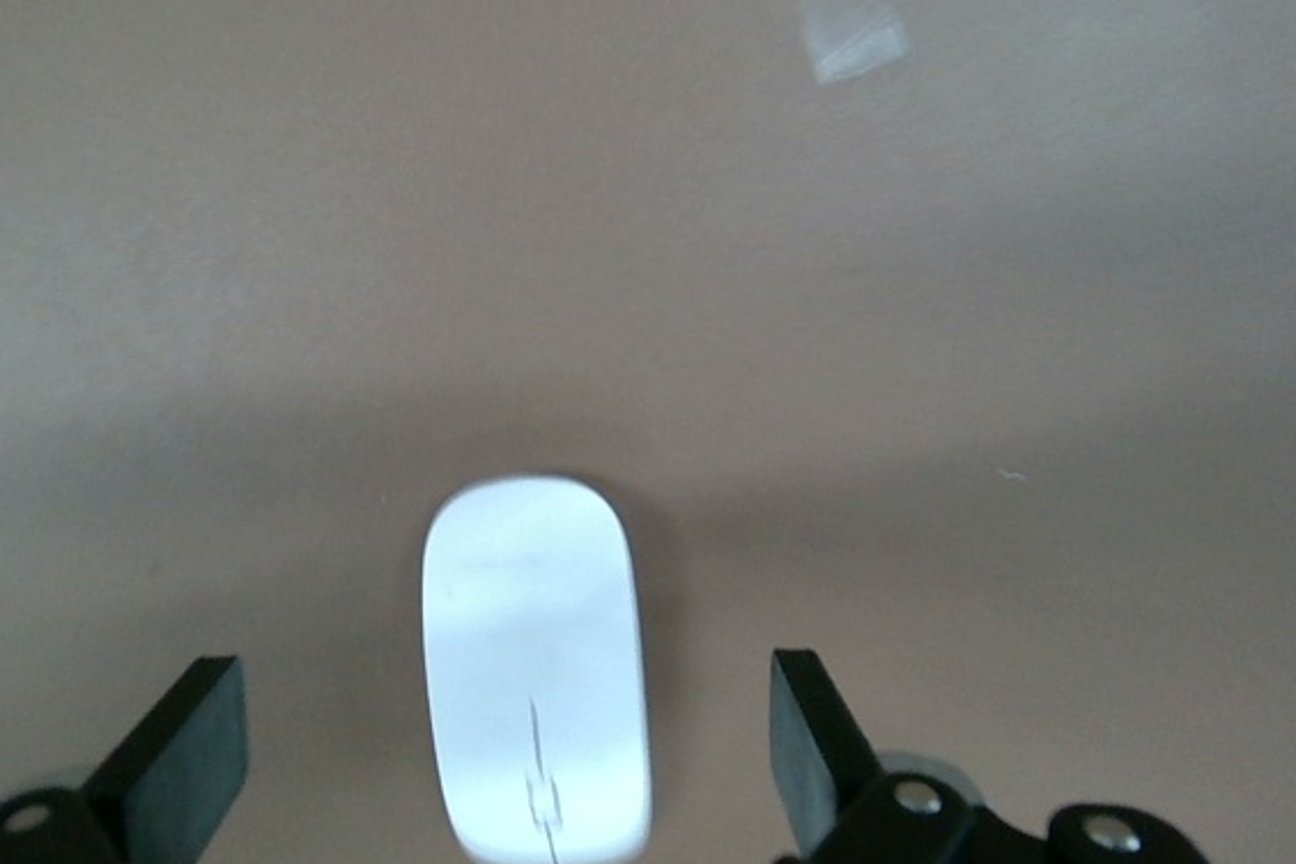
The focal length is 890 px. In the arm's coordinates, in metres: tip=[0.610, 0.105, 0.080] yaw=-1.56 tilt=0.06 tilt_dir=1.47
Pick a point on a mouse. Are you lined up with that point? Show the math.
Mouse: at (534, 669)
Where the gripper would land: (551, 530)
Gap right in the picture ~ -0.006 m
Gap up in the picture ~ -0.040 m
Picture right, in the arm's axes = (cos(yaw), sin(yaw)) = (cos(-1.56), sin(-1.56)) = (0.011, -1.000)
Picture up, in the arm's axes = (-sin(yaw), cos(yaw)) = (1.000, 0.011)
Move = gap right * picture right + gap up * picture up = -0.006 * (0.011, -1.000) + (-0.040) * (1.000, 0.011) = (-0.040, 0.006) m
Target = tip + move = (0.610, 0.105) + (-0.040, 0.006) = (0.570, 0.111) m
Distance to move = sqrt((-0.040)**2 + 0.006**2) = 0.040 m
Lined up (within 0.02 m)? 0.040 >= 0.02, so no
